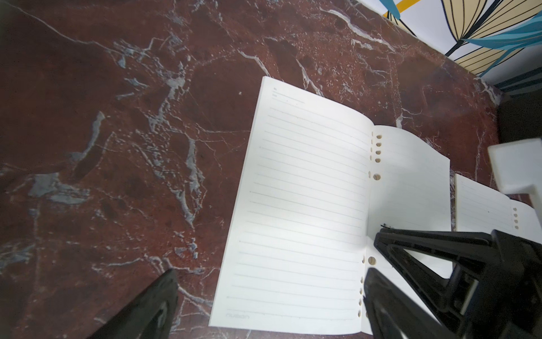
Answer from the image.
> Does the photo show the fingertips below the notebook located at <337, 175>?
yes
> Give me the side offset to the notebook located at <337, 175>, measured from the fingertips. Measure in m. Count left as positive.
-0.074
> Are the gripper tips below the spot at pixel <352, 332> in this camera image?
no
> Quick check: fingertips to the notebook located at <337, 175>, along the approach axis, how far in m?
0.120
